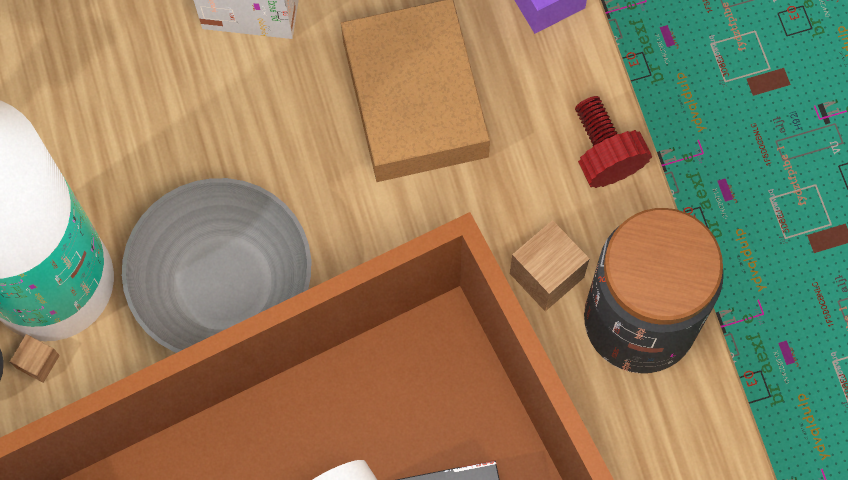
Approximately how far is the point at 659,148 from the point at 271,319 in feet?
3.16

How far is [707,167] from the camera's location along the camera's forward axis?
1.99 metres

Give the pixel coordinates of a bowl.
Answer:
(212, 260)

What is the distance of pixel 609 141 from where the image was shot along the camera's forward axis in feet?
4.02

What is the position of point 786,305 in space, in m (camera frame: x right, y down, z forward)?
(0.391, 0.071, 1.945)

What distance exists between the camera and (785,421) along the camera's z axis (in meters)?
1.91

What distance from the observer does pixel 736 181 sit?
1987mm

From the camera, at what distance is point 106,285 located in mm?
1227

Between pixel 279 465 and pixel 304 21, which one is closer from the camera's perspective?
pixel 279 465

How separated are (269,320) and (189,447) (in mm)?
145

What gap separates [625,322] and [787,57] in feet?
3.24

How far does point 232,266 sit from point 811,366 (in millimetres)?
878

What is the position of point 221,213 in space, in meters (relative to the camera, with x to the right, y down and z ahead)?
(-0.140, -0.018, 1.247)

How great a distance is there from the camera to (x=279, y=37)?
4.269 ft

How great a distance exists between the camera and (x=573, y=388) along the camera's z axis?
4.016ft

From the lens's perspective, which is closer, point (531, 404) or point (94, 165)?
point (531, 404)

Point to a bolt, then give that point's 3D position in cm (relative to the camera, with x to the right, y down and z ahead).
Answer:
[609,147], at (12.6, -6.3, 122.5)

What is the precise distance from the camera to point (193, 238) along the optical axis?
1.25m
